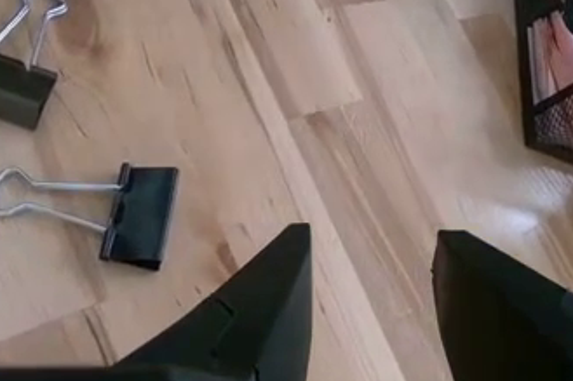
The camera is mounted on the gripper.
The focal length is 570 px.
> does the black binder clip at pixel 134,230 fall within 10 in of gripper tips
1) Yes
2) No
1
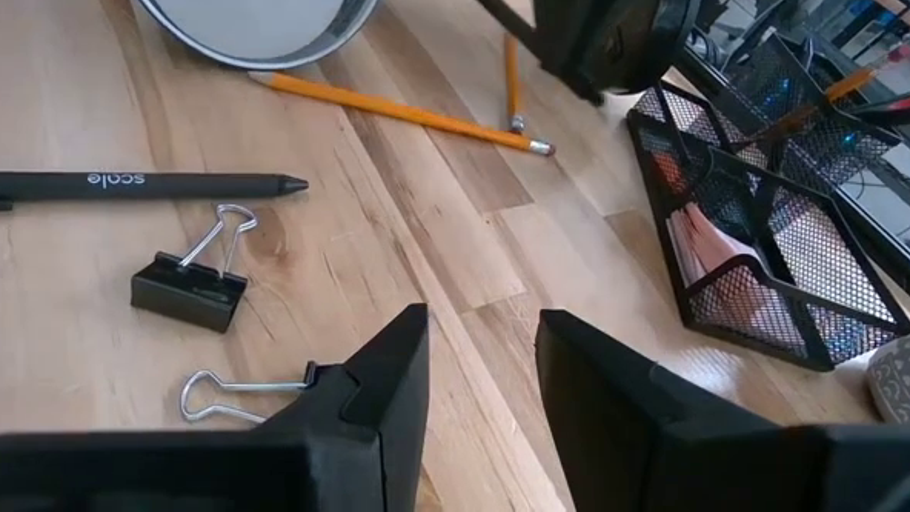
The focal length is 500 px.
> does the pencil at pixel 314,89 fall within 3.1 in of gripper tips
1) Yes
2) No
2
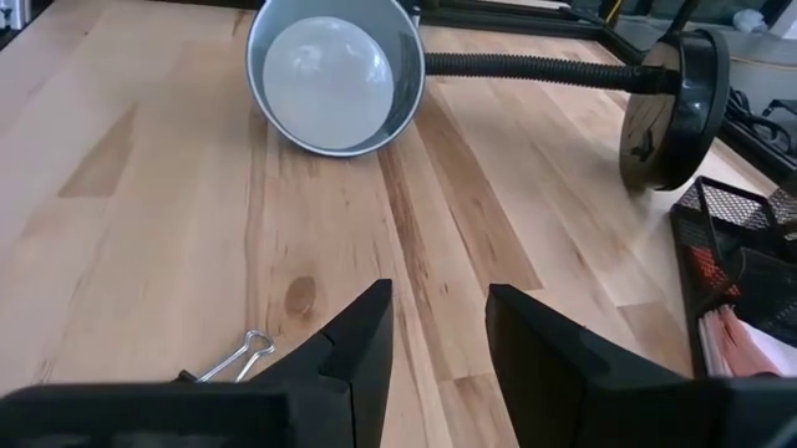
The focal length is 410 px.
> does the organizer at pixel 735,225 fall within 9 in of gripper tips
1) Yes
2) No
2
